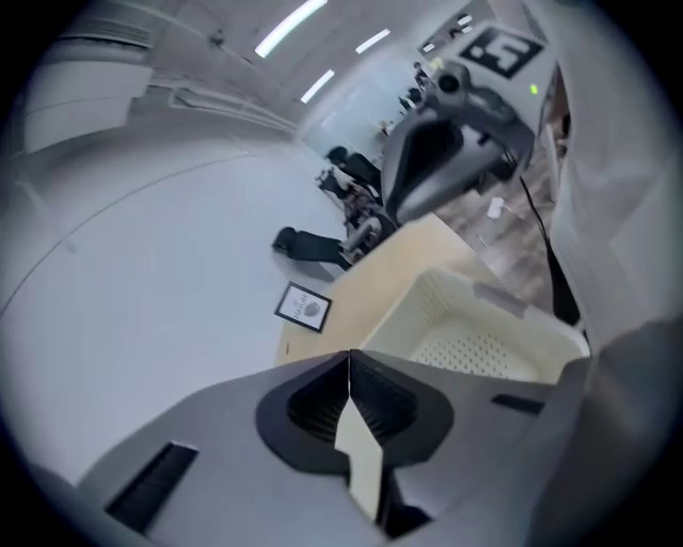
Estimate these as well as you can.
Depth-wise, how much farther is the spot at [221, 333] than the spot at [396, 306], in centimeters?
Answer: 39.0 cm
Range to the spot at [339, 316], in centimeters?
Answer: 57.0 cm
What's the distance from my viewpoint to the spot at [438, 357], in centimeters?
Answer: 26.3 cm
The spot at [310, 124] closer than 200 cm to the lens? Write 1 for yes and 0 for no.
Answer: 0
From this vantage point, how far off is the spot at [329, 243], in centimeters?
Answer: 141.4 cm
